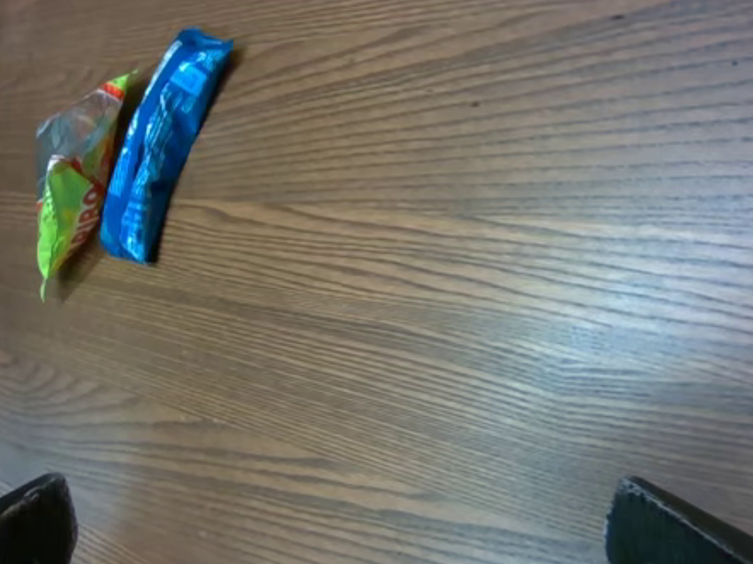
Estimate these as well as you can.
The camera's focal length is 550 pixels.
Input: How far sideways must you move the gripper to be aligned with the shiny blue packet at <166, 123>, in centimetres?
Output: left 13.3 cm
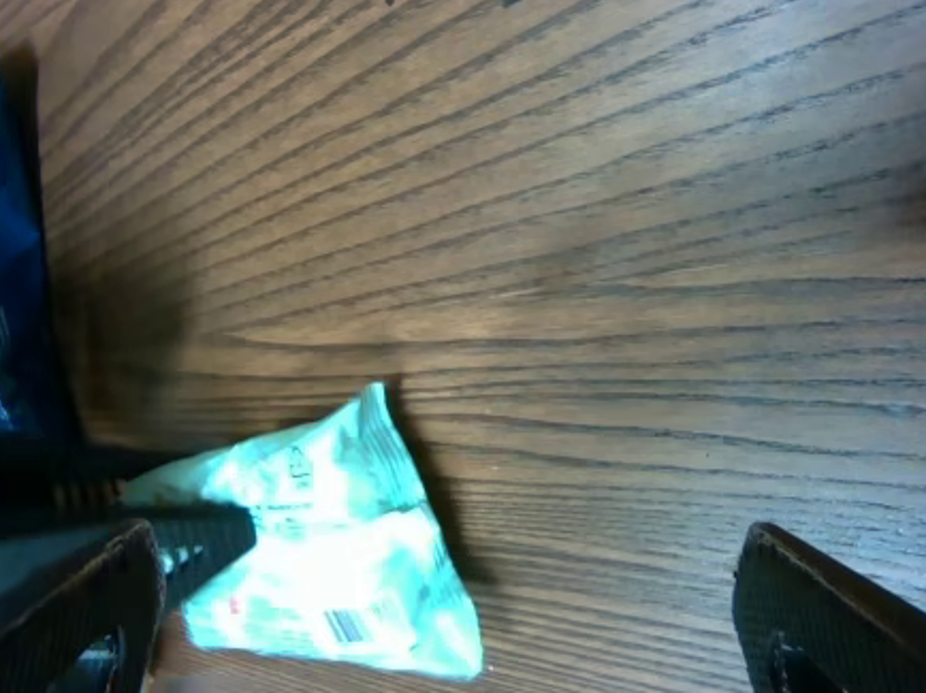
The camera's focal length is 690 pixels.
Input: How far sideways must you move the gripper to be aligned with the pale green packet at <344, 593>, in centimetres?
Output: left 3.1 cm
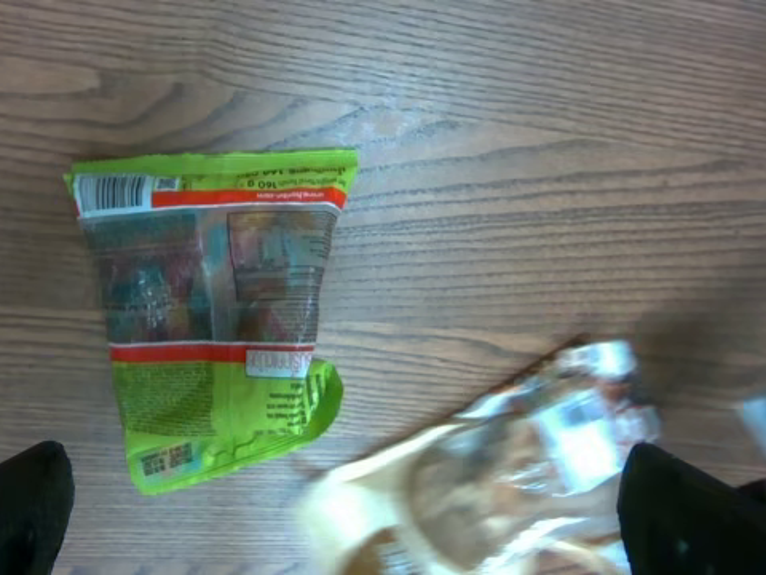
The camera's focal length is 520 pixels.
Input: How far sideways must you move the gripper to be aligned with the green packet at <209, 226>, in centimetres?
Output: left 5.9 cm
